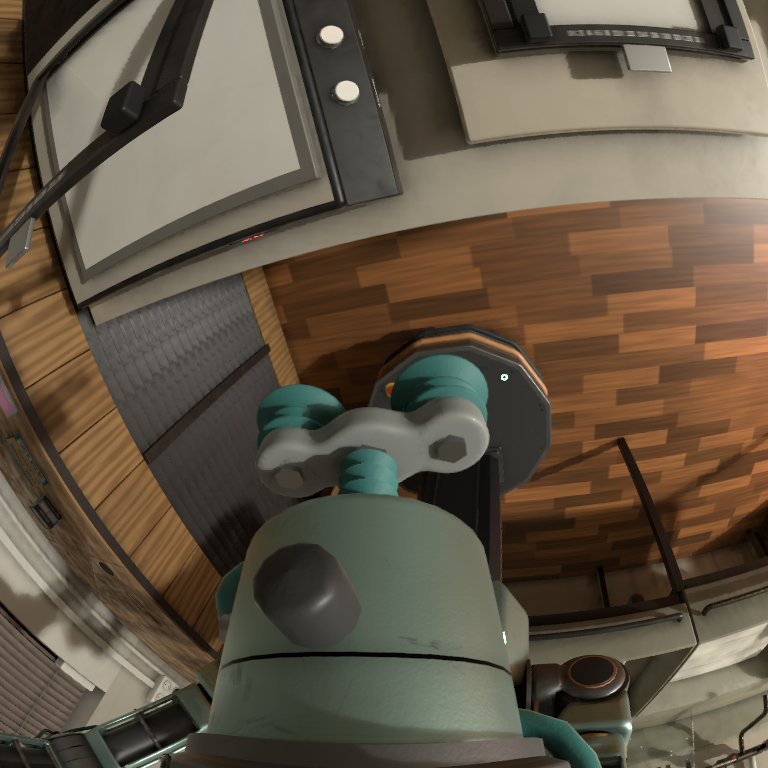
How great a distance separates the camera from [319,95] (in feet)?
1.041

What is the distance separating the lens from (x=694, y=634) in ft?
1.891

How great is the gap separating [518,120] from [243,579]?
41.7 centimetres

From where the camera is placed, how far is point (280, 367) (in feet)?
4.406

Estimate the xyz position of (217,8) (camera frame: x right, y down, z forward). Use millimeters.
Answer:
(-178, -402, 261)

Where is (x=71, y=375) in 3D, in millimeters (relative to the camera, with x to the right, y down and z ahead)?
(-584, -16, 581)

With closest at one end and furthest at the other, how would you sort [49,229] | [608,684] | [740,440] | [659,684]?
[608,684] → [49,229] → [659,684] → [740,440]

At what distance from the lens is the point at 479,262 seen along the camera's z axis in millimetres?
1133

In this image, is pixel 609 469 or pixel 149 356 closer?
pixel 149 356

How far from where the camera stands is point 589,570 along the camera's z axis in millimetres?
1640

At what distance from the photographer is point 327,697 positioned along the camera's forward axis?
36mm

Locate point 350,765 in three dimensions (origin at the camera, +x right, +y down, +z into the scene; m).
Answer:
(-0.003, 0.039, 0.027)

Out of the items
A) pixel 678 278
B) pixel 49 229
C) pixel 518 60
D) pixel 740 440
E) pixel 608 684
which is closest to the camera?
pixel 518 60

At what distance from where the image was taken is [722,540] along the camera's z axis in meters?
1.403

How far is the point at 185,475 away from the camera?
0.858 meters

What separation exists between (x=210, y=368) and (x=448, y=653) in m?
1.079

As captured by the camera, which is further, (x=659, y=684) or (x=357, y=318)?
(x=357, y=318)

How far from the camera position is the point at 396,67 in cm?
34.0

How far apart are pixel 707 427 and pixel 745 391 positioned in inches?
8.53

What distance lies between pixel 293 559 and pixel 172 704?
0.652 m

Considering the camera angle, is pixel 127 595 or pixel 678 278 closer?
pixel 127 595

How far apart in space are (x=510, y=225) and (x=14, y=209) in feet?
3.986

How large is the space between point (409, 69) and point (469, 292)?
2.879 feet
